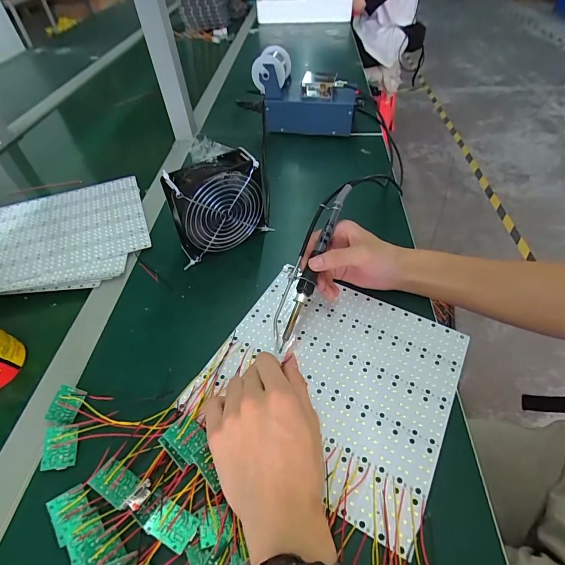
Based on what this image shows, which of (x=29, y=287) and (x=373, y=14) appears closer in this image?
(x=29, y=287)

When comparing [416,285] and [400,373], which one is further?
[416,285]

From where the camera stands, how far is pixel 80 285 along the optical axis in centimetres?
44.8

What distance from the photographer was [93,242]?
0.502 meters

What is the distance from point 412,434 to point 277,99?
63.3 centimetres

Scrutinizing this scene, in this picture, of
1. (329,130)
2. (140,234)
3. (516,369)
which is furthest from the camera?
(516,369)

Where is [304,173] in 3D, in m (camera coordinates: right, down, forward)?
(0.045, -0.221, 0.681)

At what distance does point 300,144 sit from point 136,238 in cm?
39.7

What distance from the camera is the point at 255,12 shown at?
4.289 feet

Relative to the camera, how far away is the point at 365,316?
1.333 ft

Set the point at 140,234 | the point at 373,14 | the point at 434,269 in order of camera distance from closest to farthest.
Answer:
the point at 434,269, the point at 140,234, the point at 373,14

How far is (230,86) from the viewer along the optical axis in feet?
2.685

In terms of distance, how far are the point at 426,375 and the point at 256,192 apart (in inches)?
11.98

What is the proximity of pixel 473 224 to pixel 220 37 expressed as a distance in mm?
1458

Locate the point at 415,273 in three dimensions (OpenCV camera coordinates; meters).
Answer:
(0.155, -0.011, 0.395)

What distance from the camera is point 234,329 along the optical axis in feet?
1.302

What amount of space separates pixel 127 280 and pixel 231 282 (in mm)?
137

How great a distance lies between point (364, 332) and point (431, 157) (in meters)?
2.283

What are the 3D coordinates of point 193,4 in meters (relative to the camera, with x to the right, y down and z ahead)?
(-0.342, -1.067, 1.295)

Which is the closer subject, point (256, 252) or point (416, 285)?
point (416, 285)

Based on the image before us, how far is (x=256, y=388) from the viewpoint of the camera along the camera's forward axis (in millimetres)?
280

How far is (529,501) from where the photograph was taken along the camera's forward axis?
1.302ft

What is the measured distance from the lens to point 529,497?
398 millimetres
